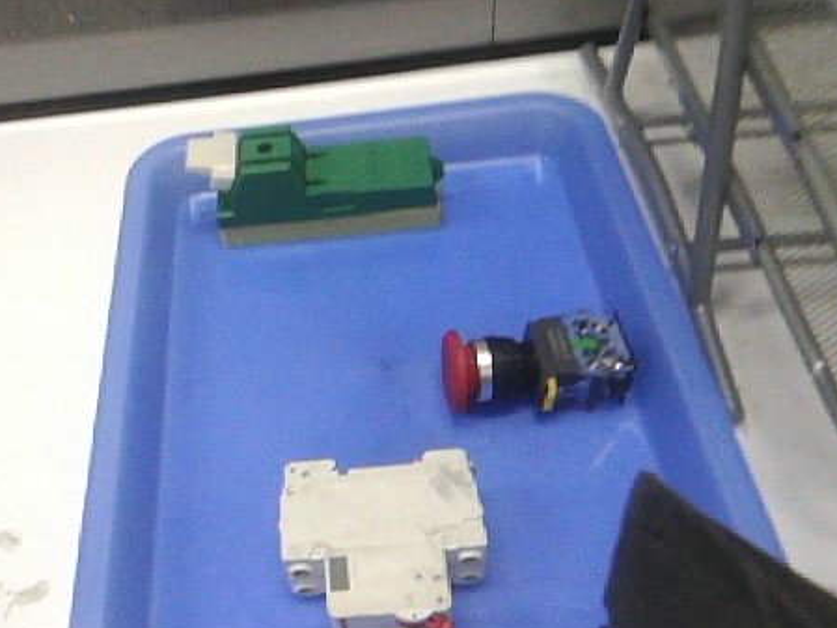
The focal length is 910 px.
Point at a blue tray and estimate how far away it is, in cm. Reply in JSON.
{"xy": [256, 360], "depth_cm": 44.2}
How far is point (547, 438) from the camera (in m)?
0.393
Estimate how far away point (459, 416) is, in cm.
40.6
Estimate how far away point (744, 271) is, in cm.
44.1
